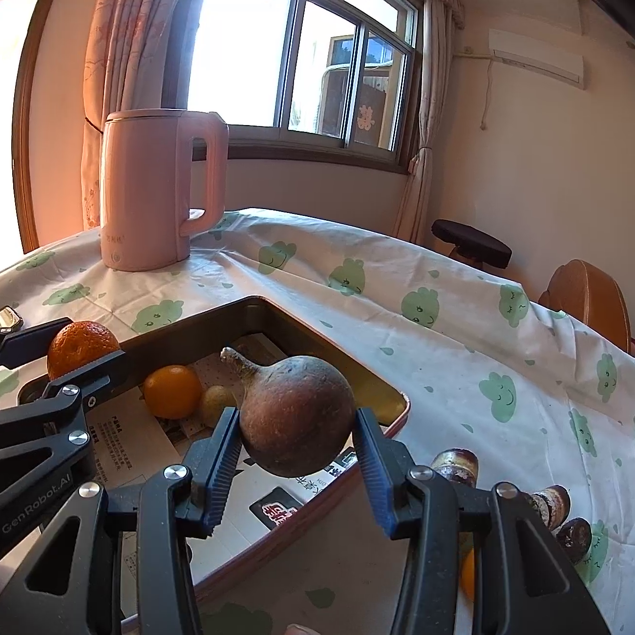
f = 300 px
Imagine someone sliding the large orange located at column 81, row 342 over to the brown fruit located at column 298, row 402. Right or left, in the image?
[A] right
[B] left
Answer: [A] right
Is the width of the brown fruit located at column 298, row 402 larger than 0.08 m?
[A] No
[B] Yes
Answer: [A] No
